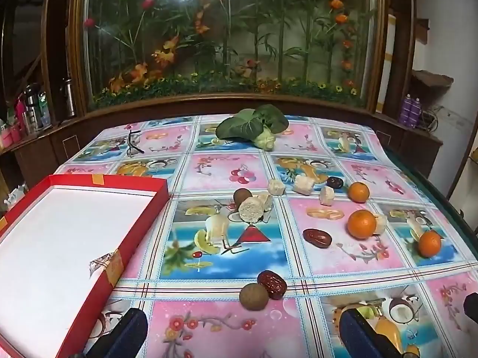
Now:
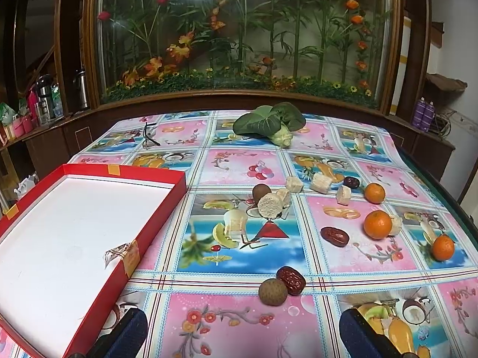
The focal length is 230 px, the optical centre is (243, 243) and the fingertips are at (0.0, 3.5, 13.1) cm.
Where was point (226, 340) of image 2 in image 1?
[209, 346]
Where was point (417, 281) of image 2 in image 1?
[404, 279]
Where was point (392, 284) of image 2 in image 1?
[378, 283]
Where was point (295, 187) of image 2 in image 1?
[277, 190]
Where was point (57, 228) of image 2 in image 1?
[44, 239]
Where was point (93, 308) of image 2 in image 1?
[79, 317]
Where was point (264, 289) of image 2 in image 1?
[245, 294]
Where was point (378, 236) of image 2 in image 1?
[362, 236]
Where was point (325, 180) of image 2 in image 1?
[308, 182]
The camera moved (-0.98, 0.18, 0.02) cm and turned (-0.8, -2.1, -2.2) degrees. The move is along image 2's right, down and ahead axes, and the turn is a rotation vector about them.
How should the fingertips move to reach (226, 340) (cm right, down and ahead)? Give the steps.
Match in image 1: (209, 346)
Lens distortion: too large to triangulate
Depth ≈ 15.6 cm
Right of the camera ≈ -1.2 cm
Down from the camera ≈ 7.0 cm
Offset = (right, down, depth) − fingertips = (-1.2, 7.0, 15.6) − (0.0, 3.5, 13.1) = (-1.2, 3.5, 2.5) cm
Would closing now pinch that exact spot? no
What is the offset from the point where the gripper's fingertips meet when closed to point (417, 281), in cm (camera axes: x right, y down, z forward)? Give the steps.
Match in image 1: (404, 279)
Lens distortion: too large to triangulate
Depth ≈ 19.5 cm
Right of the camera ≈ 18.9 cm
Down from the camera ≈ 4.1 cm
Offset = (right, down, depth) − fingertips = (18.9, 4.1, 19.5) − (0.0, 3.5, 13.1) = (18.9, 0.6, 6.4) cm
Would closing now pinch that exact spot? no
